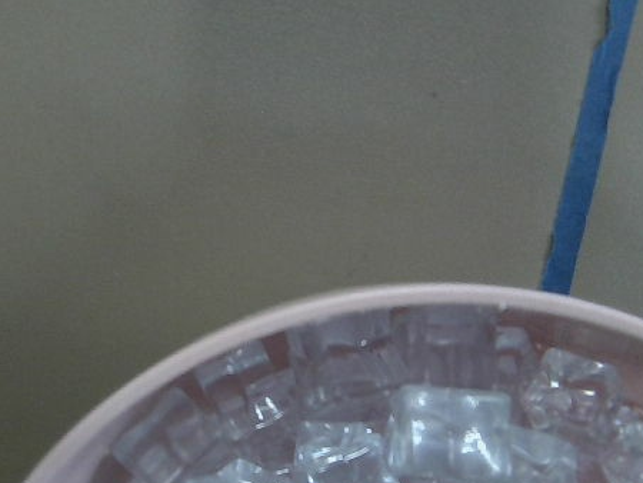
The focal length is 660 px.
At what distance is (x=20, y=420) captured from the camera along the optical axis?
0.713 feet

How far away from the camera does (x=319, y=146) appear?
0.212m

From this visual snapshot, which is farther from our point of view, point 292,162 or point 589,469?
point 292,162

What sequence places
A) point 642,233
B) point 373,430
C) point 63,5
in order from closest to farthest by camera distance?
point 373,430
point 63,5
point 642,233

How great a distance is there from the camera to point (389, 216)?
8.52 inches

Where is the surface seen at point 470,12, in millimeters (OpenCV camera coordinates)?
(45, -70, 209)

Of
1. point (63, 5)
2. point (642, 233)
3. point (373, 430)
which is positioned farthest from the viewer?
point (642, 233)

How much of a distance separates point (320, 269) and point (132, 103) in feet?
0.262

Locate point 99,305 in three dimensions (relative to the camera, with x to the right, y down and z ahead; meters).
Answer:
(-0.074, 0.021, 0.214)

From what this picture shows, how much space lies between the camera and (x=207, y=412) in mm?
175

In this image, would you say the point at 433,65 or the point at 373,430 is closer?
the point at 373,430

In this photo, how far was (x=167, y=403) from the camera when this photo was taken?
0.172 metres

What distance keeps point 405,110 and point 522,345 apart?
0.082m

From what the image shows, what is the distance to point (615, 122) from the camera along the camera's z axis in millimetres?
217

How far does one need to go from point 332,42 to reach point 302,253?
6.7 cm

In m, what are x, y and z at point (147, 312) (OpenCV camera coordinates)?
(-0.058, 0.023, 0.215)

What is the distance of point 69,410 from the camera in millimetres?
218

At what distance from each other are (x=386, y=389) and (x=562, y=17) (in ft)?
0.419

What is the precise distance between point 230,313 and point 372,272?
4.9 centimetres

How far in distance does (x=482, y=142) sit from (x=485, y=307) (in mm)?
68

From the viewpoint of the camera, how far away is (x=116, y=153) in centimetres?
20.7

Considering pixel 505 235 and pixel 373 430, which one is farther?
pixel 505 235

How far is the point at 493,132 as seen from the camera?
215mm
